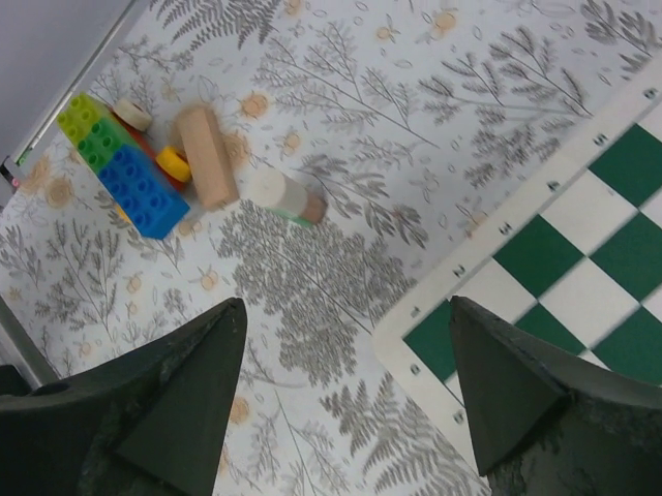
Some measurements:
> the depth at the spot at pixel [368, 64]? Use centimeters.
31.1 centimeters
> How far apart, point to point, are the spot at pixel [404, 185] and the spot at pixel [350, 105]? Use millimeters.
71 millimeters
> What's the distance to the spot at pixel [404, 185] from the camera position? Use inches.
11.4 inches
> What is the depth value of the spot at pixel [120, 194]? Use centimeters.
30.7 centimeters
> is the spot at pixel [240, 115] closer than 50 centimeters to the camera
Yes
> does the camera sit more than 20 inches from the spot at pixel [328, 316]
No
